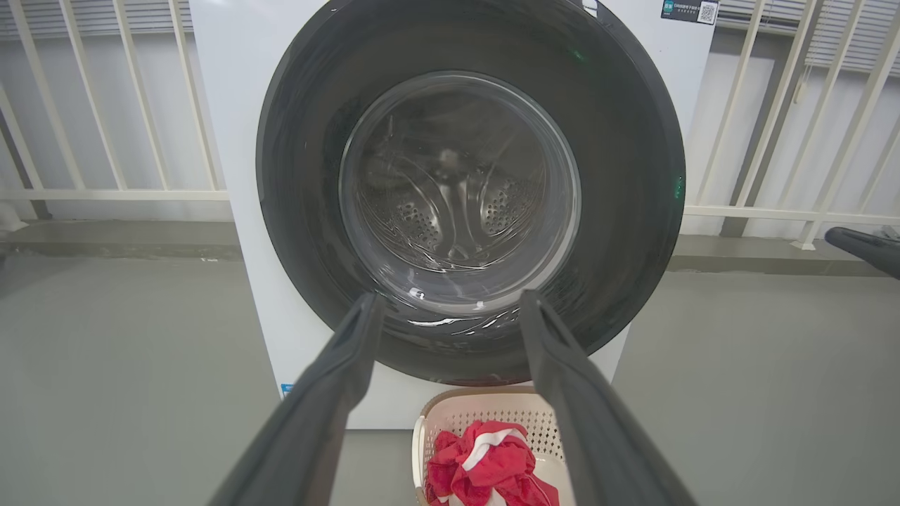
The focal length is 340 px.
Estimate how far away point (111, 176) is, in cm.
135.2
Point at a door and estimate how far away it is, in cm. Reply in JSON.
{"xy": [633, 176], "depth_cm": 36.9}
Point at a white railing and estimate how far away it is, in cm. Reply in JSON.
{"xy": [105, 193], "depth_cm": 135.1}
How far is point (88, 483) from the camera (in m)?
0.566
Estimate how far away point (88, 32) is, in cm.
109.3
